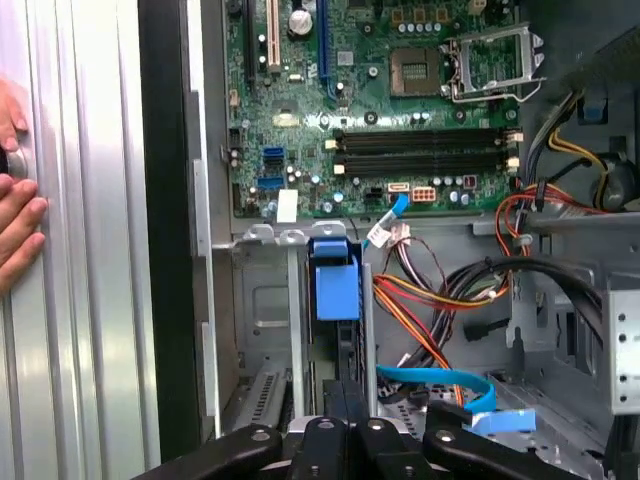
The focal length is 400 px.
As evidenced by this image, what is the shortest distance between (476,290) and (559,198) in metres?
0.092

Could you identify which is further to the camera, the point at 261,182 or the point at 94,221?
the point at 94,221

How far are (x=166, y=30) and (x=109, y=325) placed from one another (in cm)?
27.5

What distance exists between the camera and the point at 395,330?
0.351 m

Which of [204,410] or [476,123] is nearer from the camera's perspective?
[204,410]

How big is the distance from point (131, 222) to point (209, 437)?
0.763ft

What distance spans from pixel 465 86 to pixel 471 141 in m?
0.045

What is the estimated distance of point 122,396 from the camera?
14.09 inches

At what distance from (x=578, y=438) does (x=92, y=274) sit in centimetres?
39.5

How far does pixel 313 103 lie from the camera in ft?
1.084

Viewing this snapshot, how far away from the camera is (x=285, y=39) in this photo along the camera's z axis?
1.073 feet

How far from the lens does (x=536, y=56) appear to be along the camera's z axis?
0.305 meters

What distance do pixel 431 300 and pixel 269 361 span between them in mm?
156

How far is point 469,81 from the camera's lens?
1.063 ft

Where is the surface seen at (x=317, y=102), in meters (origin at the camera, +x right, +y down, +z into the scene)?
(-0.002, -0.120, 0.330)

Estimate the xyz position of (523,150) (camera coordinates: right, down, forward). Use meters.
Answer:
(0.175, -0.082, 0.337)

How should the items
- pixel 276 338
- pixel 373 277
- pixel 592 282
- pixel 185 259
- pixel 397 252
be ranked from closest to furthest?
pixel 185 259 → pixel 592 282 → pixel 373 277 → pixel 397 252 → pixel 276 338

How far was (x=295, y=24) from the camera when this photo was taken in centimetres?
32.3

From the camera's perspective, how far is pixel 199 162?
0.599 ft

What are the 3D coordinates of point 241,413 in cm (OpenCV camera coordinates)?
(-5.2, 11.1, 26.0)

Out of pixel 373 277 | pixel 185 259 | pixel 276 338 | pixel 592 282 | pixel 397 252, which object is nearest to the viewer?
pixel 185 259

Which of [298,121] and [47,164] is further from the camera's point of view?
[47,164]

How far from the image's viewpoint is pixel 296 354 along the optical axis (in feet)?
0.651
